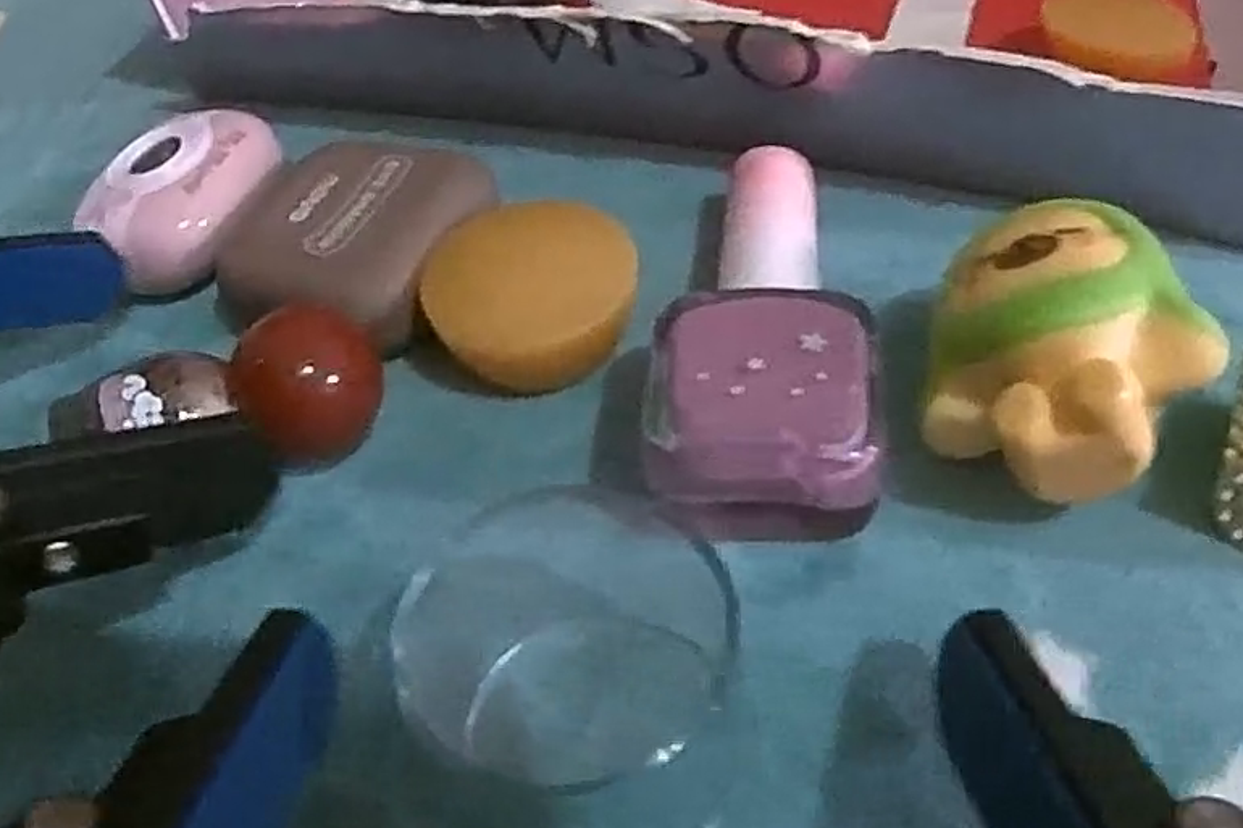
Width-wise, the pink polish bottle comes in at 3.3 centimetres.
